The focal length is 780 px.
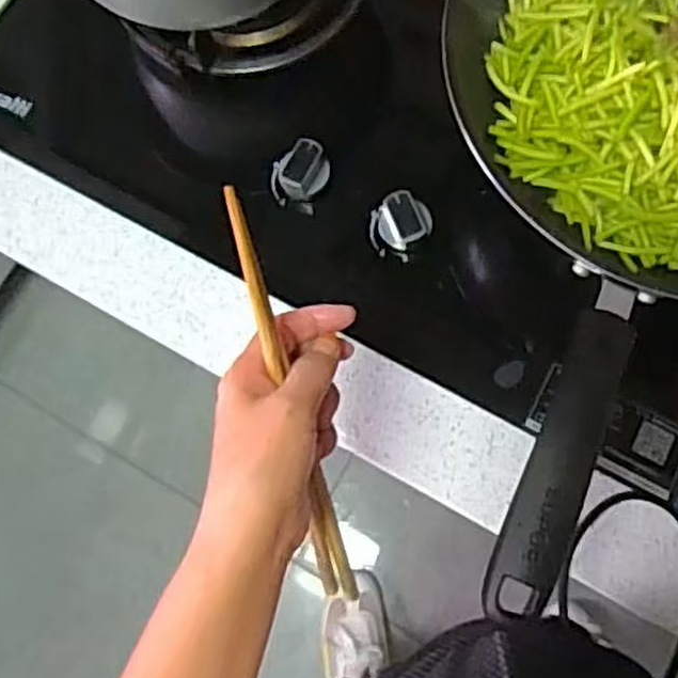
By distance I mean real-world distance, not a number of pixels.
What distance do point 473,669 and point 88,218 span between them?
441mm

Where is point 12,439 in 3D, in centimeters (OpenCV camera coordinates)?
(-57.5, 16.7, 148.5)

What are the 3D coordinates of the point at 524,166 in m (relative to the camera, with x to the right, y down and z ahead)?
(0.124, -0.116, 0.501)

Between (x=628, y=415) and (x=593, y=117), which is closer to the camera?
(x=593, y=117)

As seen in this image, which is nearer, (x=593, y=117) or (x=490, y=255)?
(x=593, y=117)

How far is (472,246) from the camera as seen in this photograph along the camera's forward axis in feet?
2.48

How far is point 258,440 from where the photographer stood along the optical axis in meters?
0.38

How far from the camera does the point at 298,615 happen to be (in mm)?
1344

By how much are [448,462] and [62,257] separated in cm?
34.5

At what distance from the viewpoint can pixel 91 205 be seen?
0.66 m

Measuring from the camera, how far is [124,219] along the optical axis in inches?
25.53

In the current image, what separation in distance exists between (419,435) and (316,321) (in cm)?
18.4

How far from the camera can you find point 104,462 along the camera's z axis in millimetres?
1532

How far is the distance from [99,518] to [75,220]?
996 millimetres

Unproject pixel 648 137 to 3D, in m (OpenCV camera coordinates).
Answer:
(0.202, -0.131, 0.478)

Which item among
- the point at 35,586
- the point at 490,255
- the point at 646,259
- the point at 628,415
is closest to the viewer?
the point at 646,259

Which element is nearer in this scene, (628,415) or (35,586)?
(628,415)

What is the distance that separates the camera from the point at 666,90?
0.48 m

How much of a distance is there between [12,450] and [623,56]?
1.32 m

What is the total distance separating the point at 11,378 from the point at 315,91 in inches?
36.26

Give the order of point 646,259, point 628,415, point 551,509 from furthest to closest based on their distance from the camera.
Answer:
point 628,415 → point 646,259 → point 551,509

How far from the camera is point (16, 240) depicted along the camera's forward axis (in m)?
0.66

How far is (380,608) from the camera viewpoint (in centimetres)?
128.5
